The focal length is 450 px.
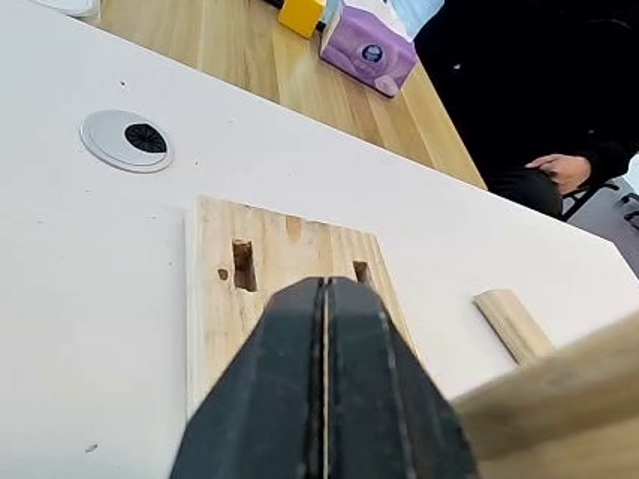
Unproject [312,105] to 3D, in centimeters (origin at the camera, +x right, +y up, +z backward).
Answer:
(-0.9, 15.8, -53.9)

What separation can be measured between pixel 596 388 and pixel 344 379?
0.046 metres

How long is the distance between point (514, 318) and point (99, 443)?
0.332 meters

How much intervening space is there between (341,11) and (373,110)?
0.132 meters

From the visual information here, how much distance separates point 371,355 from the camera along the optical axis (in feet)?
0.226

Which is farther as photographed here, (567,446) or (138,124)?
(138,124)

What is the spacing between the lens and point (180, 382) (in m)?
0.227

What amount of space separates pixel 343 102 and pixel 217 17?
0.603 ft

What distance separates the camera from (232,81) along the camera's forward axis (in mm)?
481

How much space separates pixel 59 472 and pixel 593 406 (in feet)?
0.634

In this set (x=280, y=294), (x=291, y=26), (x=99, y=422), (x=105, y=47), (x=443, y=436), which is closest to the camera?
(x=443, y=436)

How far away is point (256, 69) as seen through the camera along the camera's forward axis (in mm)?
527

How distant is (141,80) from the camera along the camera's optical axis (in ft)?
1.230

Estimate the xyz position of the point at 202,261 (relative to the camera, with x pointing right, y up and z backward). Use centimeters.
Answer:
(-6.8, -1.3, -26.2)

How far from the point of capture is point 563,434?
80 mm

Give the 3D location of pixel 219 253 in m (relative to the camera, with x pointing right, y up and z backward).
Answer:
(-0.060, -0.009, -0.269)

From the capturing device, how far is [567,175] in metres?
0.902

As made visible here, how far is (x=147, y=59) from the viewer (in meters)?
0.397

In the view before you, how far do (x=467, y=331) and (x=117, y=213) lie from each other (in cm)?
28.7

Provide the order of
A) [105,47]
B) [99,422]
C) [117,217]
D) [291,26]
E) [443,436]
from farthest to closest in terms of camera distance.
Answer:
[291,26] > [105,47] > [117,217] > [99,422] > [443,436]

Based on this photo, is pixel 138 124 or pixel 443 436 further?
pixel 138 124

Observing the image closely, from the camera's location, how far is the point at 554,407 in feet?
0.268

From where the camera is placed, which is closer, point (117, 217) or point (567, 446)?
point (567, 446)
